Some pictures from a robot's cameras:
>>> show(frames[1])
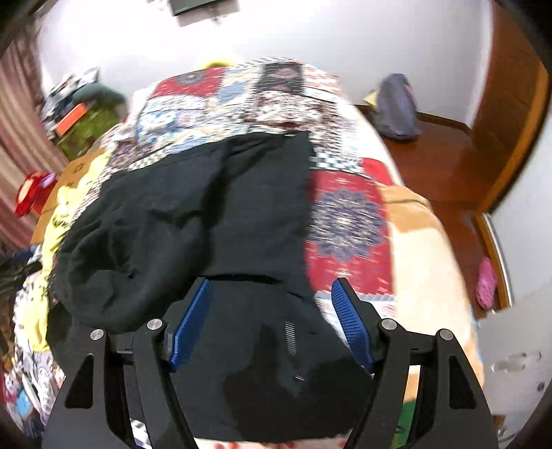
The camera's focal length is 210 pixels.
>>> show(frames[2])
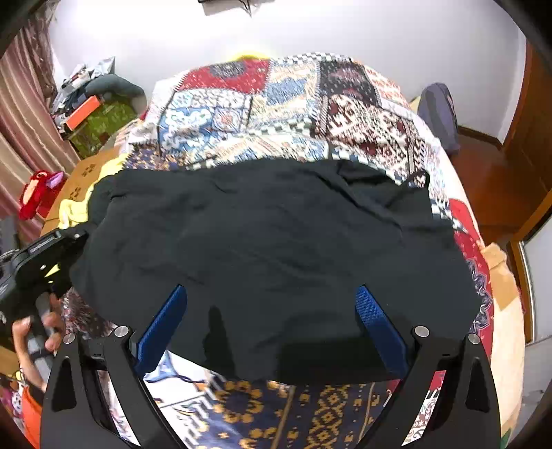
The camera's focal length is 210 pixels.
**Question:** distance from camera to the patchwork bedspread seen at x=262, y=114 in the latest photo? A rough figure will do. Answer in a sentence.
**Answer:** It's about 44 centimetres away.

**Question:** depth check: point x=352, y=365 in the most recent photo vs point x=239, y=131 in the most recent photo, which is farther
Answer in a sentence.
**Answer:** I'd go with point x=239, y=131 in the most recent photo.

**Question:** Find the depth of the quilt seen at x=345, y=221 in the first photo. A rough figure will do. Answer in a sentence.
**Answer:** I'd estimate 28 centimetres.

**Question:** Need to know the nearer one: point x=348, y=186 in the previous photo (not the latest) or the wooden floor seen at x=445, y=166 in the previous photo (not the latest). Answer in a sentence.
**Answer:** Point x=348, y=186 in the previous photo (not the latest) is the nearer one.

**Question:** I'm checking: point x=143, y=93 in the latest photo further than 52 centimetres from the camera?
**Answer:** yes

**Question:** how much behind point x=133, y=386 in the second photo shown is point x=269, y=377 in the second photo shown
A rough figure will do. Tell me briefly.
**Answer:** 8 centimetres.

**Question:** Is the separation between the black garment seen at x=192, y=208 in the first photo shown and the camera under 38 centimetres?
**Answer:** yes

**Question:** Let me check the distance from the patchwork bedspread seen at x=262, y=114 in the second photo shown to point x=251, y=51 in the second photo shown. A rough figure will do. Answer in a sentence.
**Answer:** It comes to 94 centimetres.

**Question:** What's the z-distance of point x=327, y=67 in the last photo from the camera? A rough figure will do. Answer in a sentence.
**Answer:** Point x=327, y=67 in the last photo sits about 44 centimetres away.

